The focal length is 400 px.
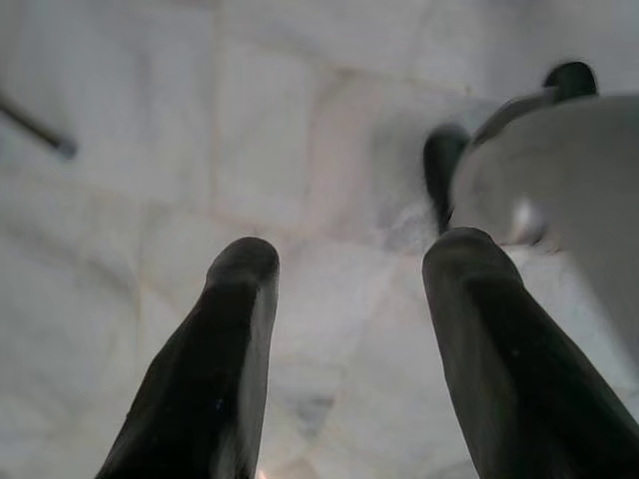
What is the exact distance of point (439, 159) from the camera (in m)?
0.540

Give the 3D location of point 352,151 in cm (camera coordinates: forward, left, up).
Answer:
(55.8, -4.5, 12.1)

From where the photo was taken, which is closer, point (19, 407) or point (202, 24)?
point (202, 24)

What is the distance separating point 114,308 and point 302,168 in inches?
16.24

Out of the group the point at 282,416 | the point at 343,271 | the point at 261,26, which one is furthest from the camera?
the point at 282,416

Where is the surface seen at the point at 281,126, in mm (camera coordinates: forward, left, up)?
(555, 54, 155)

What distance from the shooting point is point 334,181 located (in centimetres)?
57.2

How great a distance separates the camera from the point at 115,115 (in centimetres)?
56.9

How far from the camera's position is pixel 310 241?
600 millimetres

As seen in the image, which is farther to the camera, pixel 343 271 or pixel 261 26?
pixel 343 271

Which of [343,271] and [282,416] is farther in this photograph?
[282,416]

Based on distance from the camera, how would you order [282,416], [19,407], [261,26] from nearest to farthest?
1. [261,26]
2. [282,416]
3. [19,407]

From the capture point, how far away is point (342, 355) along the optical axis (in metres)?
0.672

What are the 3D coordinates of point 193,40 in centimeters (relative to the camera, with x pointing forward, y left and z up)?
(53.2, 16.9, 26.3)

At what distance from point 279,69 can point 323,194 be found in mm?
177

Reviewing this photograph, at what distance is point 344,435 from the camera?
0.731 metres

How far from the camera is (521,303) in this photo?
0.070 meters

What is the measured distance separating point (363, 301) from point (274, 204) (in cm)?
20.4

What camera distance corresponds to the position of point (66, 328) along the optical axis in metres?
0.743

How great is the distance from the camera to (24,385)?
81.9 cm

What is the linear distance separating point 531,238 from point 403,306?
1.391 feet

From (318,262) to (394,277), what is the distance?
0.118 m

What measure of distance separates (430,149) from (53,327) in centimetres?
74.0
